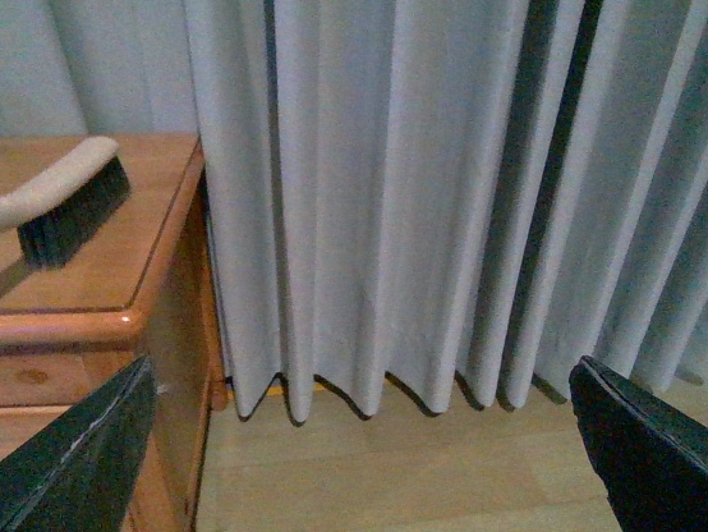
Input: If the picture were flipped upside down, would the white-and-grey brush handle located at 58,187 be above the wooden nightstand located at 13,343?
Output: No.
Input: If I pad the canvas so the white-and-grey brush handle located at 58,187 ends up centred, which side needs no padding, left or right?
Output: Right.
Input: If the gripper moves left in the camera's view, relative to the white-and-grey brush handle located at 58,187 is it heading toward it or away from it?
Output: Toward it.
